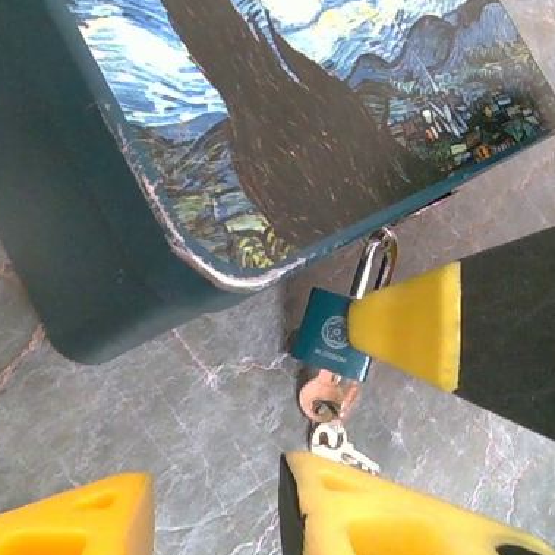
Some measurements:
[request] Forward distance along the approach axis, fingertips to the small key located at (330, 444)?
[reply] 77 mm
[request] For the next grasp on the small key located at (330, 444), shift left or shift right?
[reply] Right
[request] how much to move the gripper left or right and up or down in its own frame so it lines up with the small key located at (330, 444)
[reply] 38 mm to the right, 62 mm down
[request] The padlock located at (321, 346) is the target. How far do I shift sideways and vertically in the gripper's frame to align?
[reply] 34 mm to the right, 30 mm down
